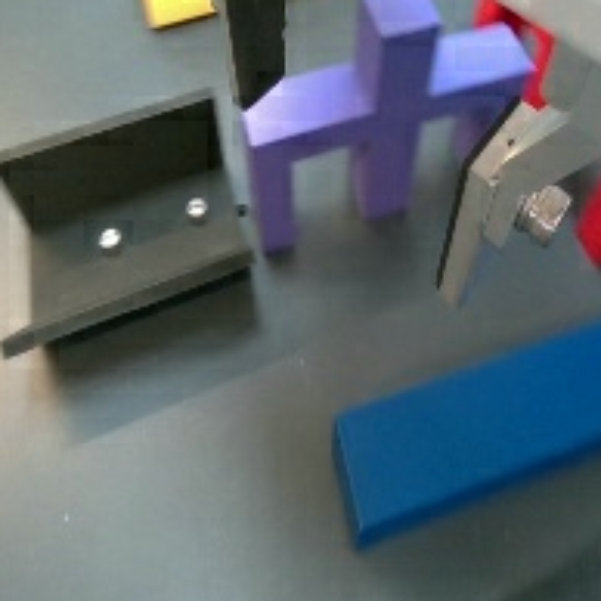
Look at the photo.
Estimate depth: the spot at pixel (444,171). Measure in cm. 31.1cm
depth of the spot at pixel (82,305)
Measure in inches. 10.6in
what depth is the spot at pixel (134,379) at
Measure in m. 0.259m
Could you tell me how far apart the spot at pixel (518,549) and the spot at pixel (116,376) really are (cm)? 20.9cm
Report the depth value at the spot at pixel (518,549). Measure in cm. 22.0cm
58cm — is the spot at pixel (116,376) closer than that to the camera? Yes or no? yes
